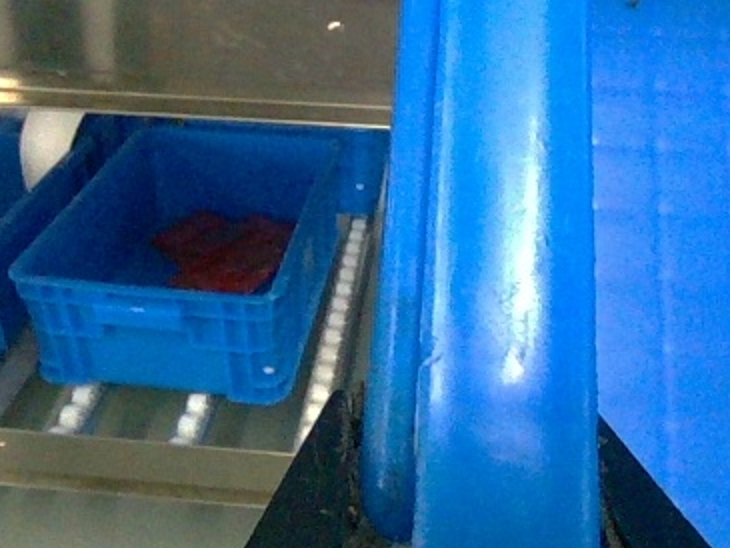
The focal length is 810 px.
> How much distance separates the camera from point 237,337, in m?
0.899 meters
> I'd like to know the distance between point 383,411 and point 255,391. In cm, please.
88.1 centimeters
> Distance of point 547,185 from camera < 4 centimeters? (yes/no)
No
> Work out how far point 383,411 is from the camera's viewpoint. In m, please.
0.080 meters
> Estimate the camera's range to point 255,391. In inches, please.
37.2 inches
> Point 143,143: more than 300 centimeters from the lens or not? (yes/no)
No
